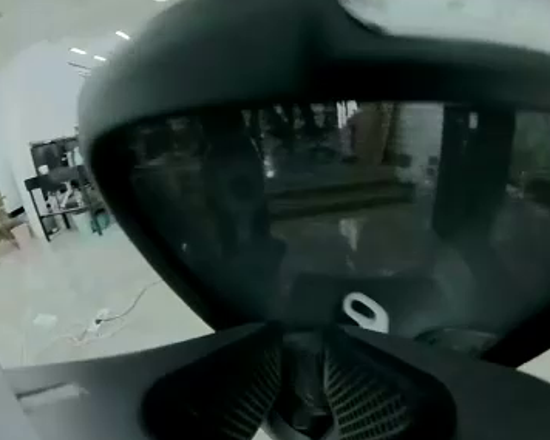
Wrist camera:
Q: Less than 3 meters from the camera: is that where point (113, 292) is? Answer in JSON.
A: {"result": true}
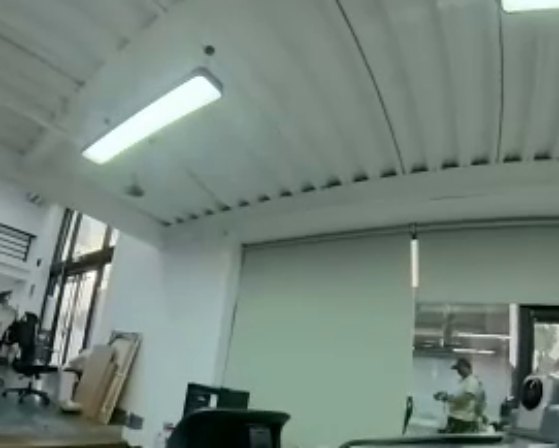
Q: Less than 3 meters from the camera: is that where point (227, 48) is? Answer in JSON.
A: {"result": true}
